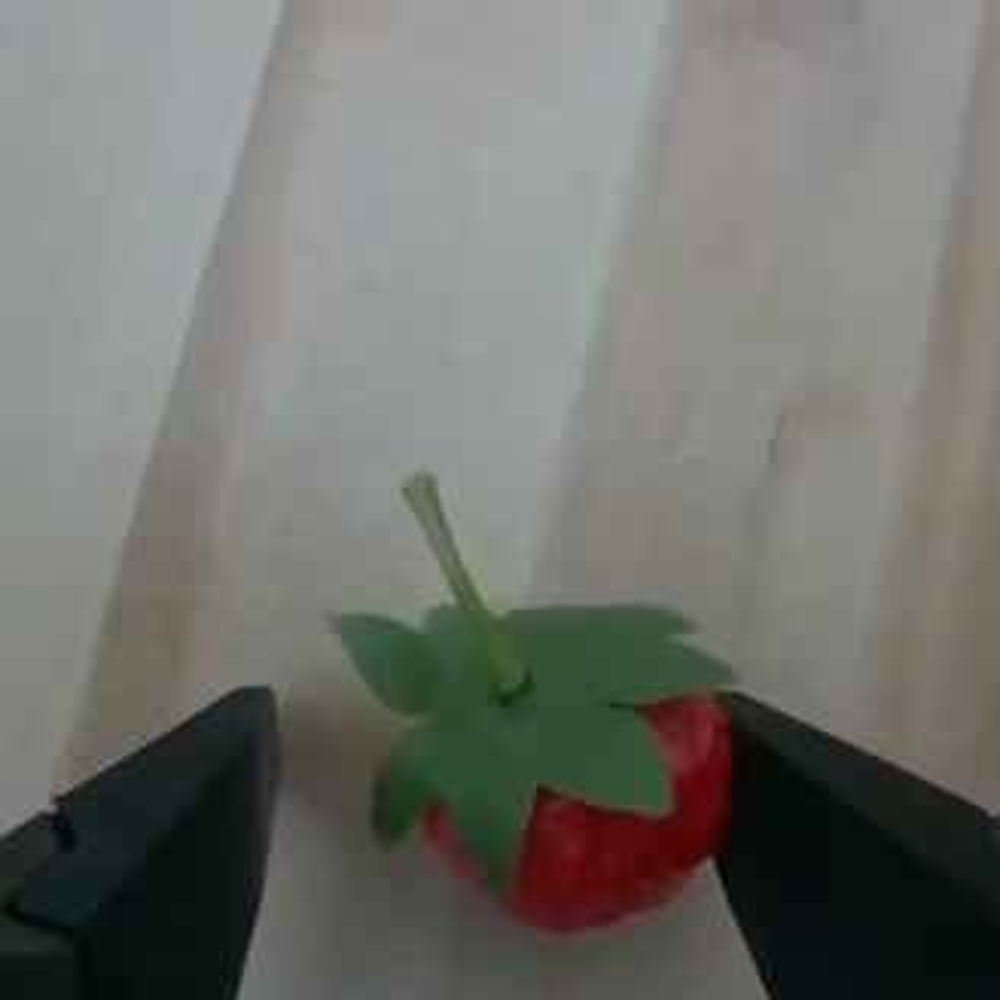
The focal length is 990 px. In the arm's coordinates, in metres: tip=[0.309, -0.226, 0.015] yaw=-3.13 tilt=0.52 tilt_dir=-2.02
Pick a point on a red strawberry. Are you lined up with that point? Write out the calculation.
Red strawberry: pixel (580, 815)
Spot straight below the gripper: (490, 733)
Offset right in the image ≈ 0.003 m
Offset up in the image ≈ -0.006 m
Image right, in the arm's axes = (cos(yaw), sin(yaw)) = (cos(-3.13), sin(-3.13)) = (-1.000, -0.012)
Image up, in the arm's axes = (-sin(yaw), cos(yaw)) = (0.012, -1.000)
Move = offset right × image right + offset up × image up = 0.003 × (-1.000, -0.012) + (-0.006) × (0.012, -1.000) = (-0.003, 0.006) m
Goal = tip + move = (0.309, -0.226) + (-0.003, 0.006) = (0.306, -0.220) m
Length of the move = √((-0.003)² + 0.006²) = 0.007 m
Lined up (within 0.02 m)? 0.007 < 0.02, so yes
